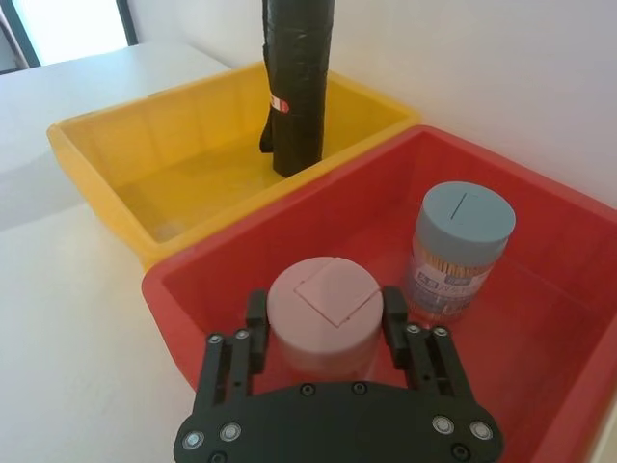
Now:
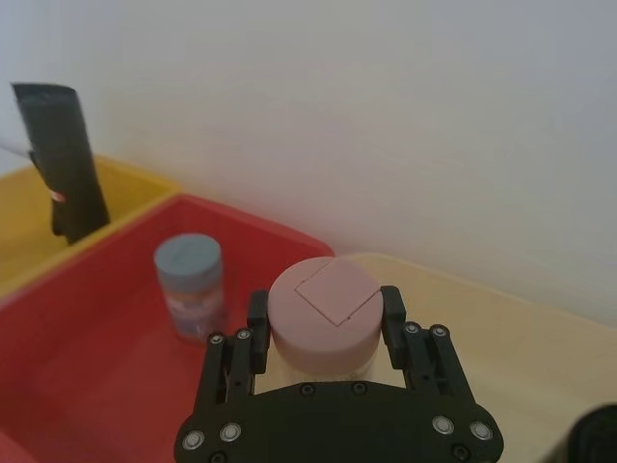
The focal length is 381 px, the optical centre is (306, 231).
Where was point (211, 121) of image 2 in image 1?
[490, 24]
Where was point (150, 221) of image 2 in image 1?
[388, 153]
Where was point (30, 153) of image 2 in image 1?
[263, 47]
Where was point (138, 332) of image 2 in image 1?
hidden
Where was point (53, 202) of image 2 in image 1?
[272, 110]
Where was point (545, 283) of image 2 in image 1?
out of view
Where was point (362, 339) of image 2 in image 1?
moved
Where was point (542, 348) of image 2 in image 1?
out of view
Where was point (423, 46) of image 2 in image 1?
out of view
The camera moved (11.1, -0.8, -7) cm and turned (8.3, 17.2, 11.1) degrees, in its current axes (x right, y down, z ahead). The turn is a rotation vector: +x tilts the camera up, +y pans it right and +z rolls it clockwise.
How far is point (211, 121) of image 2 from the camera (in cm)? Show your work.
Same point in image 1: (490, 24)
Lens distortion: small
Corrected for the turn = (490, 24) rotated by (-8.3, -17.2, -11.1) degrees = (326, 86)
Shift in x = 326 − 211 = 115 px
Pixels from centre = 326 − 306 = 20 px
Depth = (focal length × move right − pixels from centre × move ahead) / shift = (381 × 11.1 − 20 × (-7)) / 115 = (4229.1 − (-140)) / 115 = 4369.1 / 115 = 38.0 cm
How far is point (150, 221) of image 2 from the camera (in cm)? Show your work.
Same point in image 1: (388, 153)
Lens distortion: small
Corrected for the turn = (388, 153) rotated by (-8.3, -17.2, -11.1) degrees = (262, 207)
Shift in x = 262 − 150 = 112 px
Pixels from centre = 262 − 306 = -44 px
Depth = (focal length × move right − pixels from centre × move ahead) / shift = (381 × 11.1 − (-44) × (-7)) / 112 = (4229.1 − 308) / 112 = 3921.1 / 112 = 35.0 cm
